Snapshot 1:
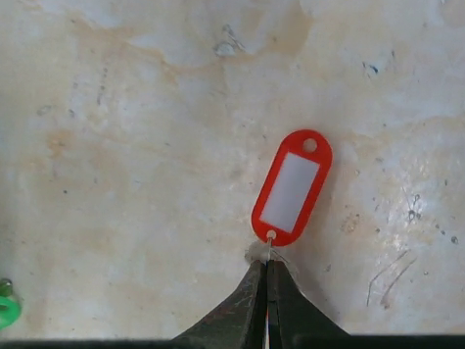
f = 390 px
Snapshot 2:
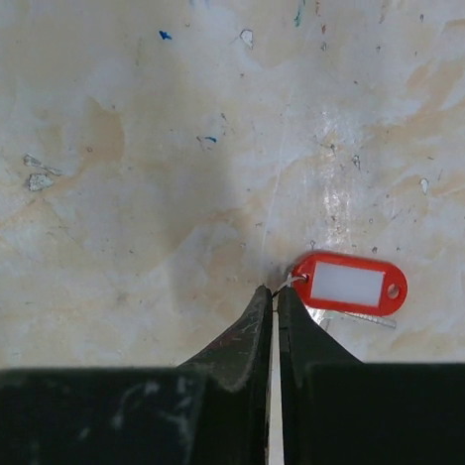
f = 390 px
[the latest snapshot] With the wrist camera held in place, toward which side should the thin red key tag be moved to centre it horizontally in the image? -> Left
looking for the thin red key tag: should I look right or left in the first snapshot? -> Right
